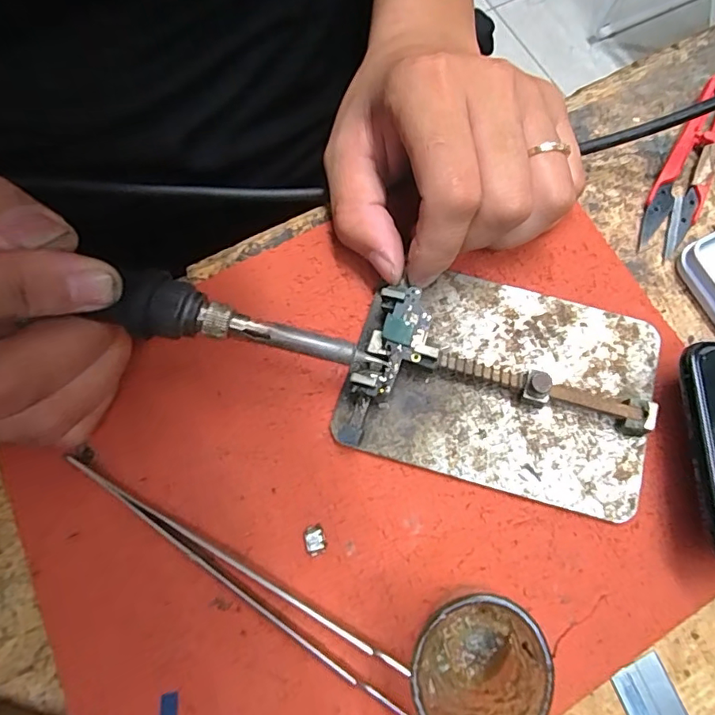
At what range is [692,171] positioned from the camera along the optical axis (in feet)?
0.701

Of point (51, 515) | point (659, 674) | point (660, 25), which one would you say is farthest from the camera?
point (660, 25)

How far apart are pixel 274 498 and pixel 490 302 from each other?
0.113m

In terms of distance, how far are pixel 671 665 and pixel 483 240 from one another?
0.541 ft

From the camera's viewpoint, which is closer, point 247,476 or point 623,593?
point 623,593

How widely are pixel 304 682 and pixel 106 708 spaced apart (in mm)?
65

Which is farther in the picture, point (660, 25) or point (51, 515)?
point (660, 25)

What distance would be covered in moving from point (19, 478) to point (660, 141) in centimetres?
30.8

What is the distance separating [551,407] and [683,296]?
8.1 centimetres

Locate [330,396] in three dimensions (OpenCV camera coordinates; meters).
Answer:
(-0.008, 0.014, 0.213)

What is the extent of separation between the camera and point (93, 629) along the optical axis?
0.669 feet

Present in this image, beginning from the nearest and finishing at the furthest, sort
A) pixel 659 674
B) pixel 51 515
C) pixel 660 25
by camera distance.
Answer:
pixel 659 674 < pixel 51 515 < pixel 660 25

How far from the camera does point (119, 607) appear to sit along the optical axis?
0.670 feet

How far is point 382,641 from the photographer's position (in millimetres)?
187

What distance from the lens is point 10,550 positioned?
0.222 metres

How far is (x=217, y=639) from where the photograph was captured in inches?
7.76

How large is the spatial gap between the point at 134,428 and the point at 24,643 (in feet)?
0.255

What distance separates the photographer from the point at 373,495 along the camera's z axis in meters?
0.200

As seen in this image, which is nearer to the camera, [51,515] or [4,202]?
[4,202]

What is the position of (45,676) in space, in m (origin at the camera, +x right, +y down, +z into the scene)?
(-0.102, 0.107, 0.209)

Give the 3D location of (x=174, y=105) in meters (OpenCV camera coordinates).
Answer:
(-0.091, -0.132, 0.277)

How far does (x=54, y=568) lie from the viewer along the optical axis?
0.212 m

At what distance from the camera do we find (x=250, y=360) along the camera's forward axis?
0.725ft
